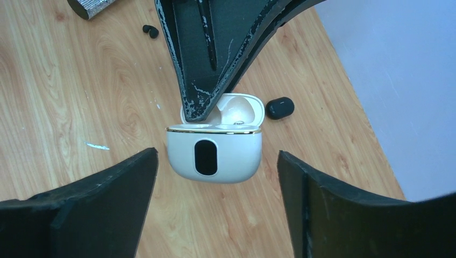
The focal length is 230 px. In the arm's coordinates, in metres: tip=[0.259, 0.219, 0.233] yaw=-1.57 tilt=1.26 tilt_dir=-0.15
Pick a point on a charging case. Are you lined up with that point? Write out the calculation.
Charging case: at (214, 146)
Spot straight below the gripper: (216, 155)
Error right in the image ≈ -0.014 m
Error up in the image ≈ -0.003 m
Image right, in the arm's axes = (cos(yaw), sin(yaw)) = (cos(-1.57), sin(-1.57)) = (0.001, -1.000)
Image up, in the arm's axes = (-sin(yaw), cos(yaw)) = (1.000, 0.001)
Move = error right * image right + error up * image up = -0.014 * (0.001, -1.000) + (-0.003) * (1.000, 0.001) = (-0.003, 0.014) m
New position = tip + move = (0.259, 0.219) + (-0.003, 0.014) = (0.256, 0.233) m
Distance to move = sqrt((-0.003)^2 + 0.014^2) = 0.014 m
Lined up (within 0.02 m)? 0.014 < 0.02, so yes
